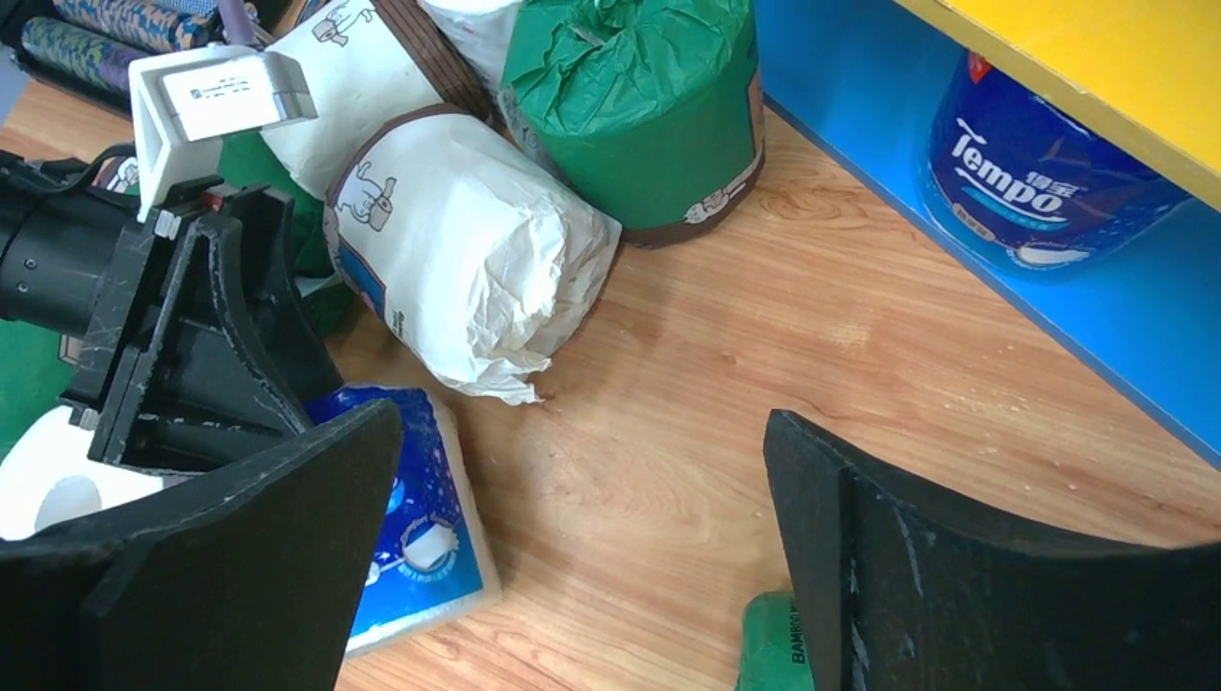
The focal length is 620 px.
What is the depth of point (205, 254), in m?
0.21
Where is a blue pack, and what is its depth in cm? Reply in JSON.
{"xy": [1053, 197], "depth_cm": 24.3}
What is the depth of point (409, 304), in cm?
28.7
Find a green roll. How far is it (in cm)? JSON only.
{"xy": [629, 71], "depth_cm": 26.5}
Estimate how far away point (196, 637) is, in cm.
7.7
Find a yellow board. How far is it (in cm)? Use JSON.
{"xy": [1116, 58], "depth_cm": 19.8}
